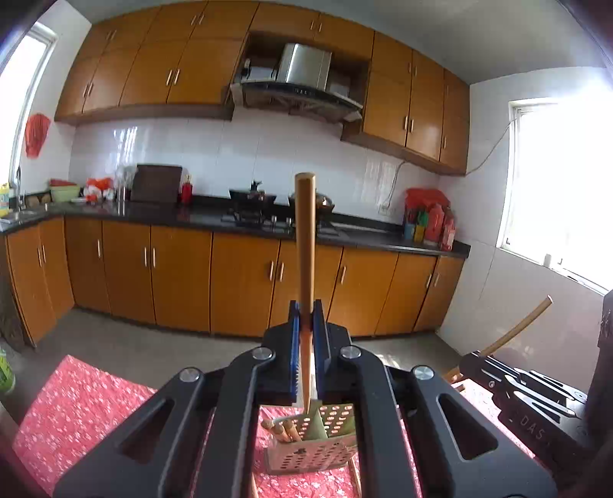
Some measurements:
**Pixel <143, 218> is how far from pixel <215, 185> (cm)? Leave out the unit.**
66.7

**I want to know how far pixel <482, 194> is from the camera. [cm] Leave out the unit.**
151.1

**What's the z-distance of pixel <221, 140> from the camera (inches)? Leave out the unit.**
61.4

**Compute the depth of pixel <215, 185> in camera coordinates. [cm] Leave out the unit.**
164.1

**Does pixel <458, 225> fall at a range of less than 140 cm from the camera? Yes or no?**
No

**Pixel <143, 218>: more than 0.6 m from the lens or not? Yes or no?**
Yes

